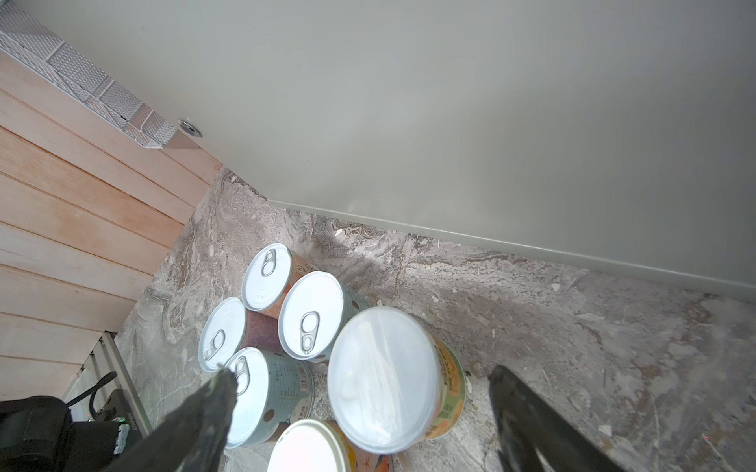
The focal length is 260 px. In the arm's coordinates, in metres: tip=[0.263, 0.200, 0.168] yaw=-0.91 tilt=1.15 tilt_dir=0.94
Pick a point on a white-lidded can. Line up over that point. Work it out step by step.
White-lidded can: pixel (321, 303)
Spot straight below the gripper: (421, 395)
Gap right in the picture ~ -0.093 m
Gap up in the picture ~ 0.075 m
Picture right, in the arm's axes = (cos(yaw), sin(yaw)) = (cos(-0.91), sin(-0.91)) = (0.614, -0.790)
Picture up, in the arm's axes = (-sin(yaw), cos(yaw)) = (0.790, 0.614)
Move = gap right * picture right + gap up * picture up = -0.093 * (0.614, -0.790) + 0.075 * (0.790, 0.614) = (0.002, 0.120) m
New position = tip + move = (0.263, 0.200) + (0.002, 0.120) = (0.265, 0.320) m
Distance to move = sqrt(0.002**2 + 0.120**2) = 0.120 m
Lined up before moving (within 0.02 m)? 0.120 >= 0.02, so no
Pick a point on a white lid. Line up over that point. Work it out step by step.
White lid: pixel (384, 374)
Spot straight below the gripper: (421, 395)
Gap right in the picture ~ -0.021 m
Gap up in the picture ~ 0.012 m
Picture right, in the arm's axes = (cos(yaw), sin(yaw)) = (cos(-0.91), sin(-0.91)) = (0.614, -0.790)
Picture up, in the arm's axes = (-sin(yaw), cos(yaw)) = (0.790, 0.614)
Move = gap right * picture right + gap up * picture up = -0.021 * (0.614, -0.790) + 0.012 * (0.790, 0.614) = (-0.003, 0.024) m
New position = tip + move = (0.263, 0.200) + (-0.003, 0.024) = (0.260, 0.224) m
Distance to move = sqrt((-0.003)**2 + 0.024**2) = 0.024 m
Lined up before moving (within 0.02 m)? 0.024 >= 0.02, so no
